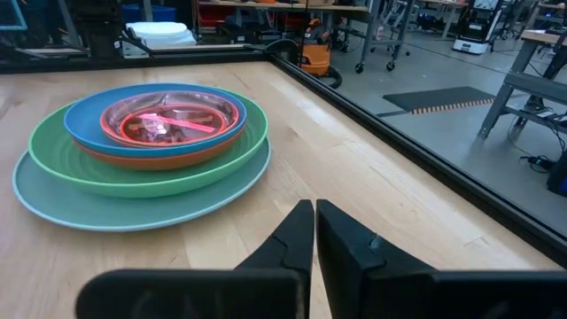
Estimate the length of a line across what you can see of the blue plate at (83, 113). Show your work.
Real span ≈ 18.4 cm
Opposite edges: (64, 120), (244, 120)
Apparent span = 244 − 64 = 180 px
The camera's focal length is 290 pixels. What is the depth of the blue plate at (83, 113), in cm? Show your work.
Depth = focal length × real span / apparent span = 290 × 18.4 / 180 = 29.6 cm
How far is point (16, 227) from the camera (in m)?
0.239
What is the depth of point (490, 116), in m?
2.196
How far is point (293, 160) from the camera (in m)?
0.359
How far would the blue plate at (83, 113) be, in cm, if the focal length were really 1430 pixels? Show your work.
Depth = focal length × real span / apparent span = 1430 × 18.4 / 180 = 146.2 cm
